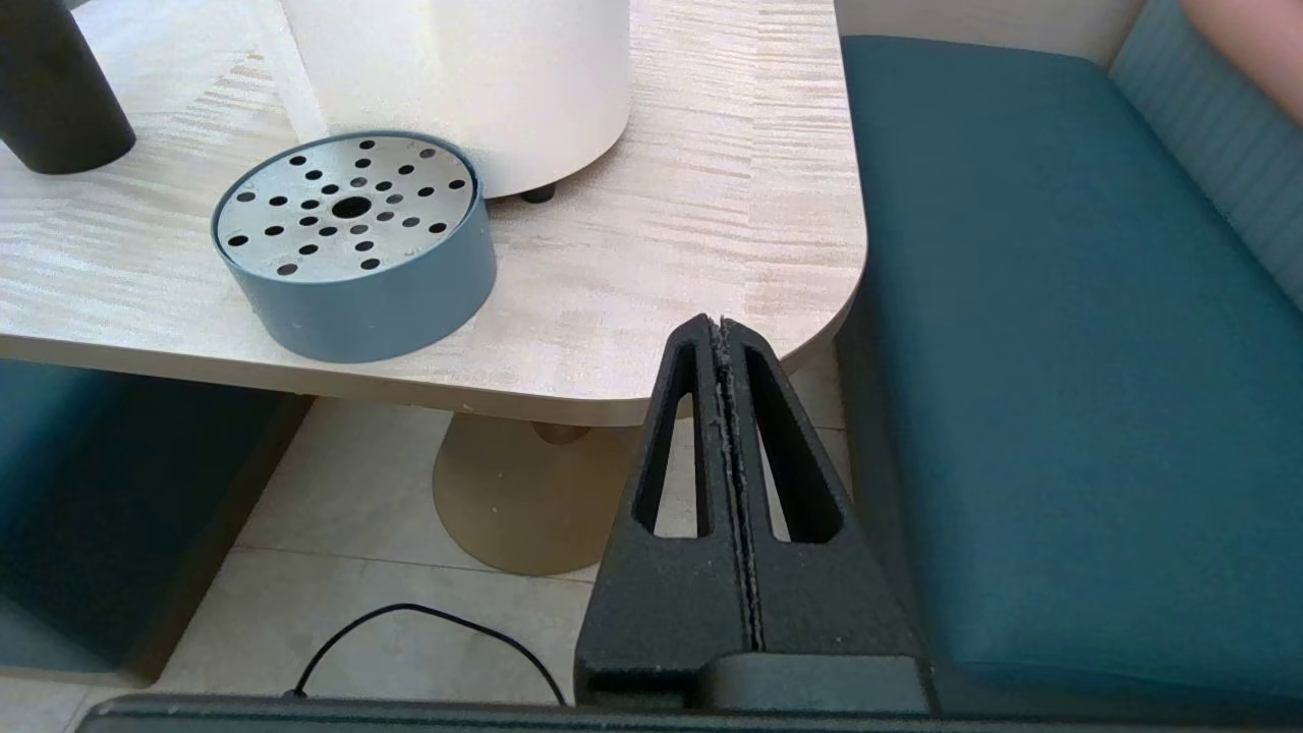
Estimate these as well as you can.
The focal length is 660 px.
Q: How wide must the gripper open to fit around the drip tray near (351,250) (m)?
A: Looks like 0.110 m.
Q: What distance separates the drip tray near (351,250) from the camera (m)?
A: Depth: 0.284 m.
